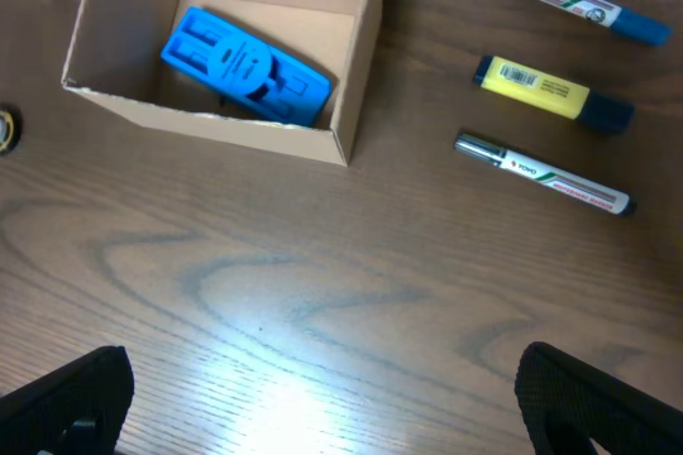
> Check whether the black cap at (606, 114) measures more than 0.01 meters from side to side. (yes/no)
Yes
